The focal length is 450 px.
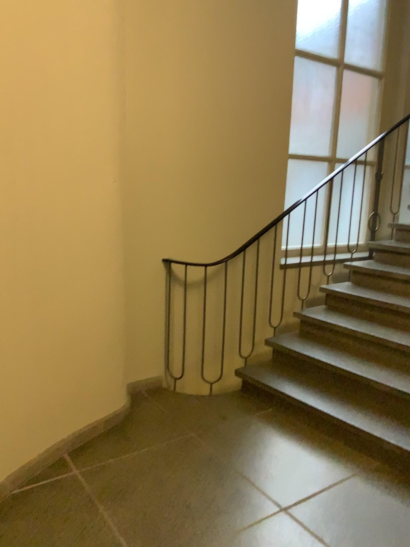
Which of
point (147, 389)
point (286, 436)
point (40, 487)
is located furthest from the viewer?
point (147, 389)

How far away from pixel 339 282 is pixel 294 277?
16.9 inches

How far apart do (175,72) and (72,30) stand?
3.06ft

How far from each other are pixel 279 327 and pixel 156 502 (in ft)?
6.60

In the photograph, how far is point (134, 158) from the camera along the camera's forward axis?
280 centimetres

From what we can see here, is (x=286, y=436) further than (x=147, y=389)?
No

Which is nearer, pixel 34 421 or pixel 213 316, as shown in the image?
pixel 34 421

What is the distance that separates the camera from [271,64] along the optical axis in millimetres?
3396

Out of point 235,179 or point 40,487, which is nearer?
point 40,487

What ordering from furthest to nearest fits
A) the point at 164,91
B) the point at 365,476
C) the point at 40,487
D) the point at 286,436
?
1. the point at 164,91
2. the point at 286,436
3. the point at 365,476
4. the point at 40,487

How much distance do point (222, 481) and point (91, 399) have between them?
849mm

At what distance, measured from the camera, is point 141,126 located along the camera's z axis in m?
2.82

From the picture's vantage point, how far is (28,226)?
202 centimetres

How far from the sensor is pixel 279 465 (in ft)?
7.64

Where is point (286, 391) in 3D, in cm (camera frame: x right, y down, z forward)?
(51, 77, 285)

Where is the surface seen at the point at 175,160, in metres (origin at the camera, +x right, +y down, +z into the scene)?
(-0.19, -0.71, 3.03)

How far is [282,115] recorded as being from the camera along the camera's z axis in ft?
11.6

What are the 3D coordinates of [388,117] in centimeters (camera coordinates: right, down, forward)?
(187, -152, 462)

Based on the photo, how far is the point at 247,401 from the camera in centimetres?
305

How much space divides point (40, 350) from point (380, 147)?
153 inches

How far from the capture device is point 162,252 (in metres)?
3.09

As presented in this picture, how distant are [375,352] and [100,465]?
1.89 m

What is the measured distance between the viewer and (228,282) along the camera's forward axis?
11.4 ft
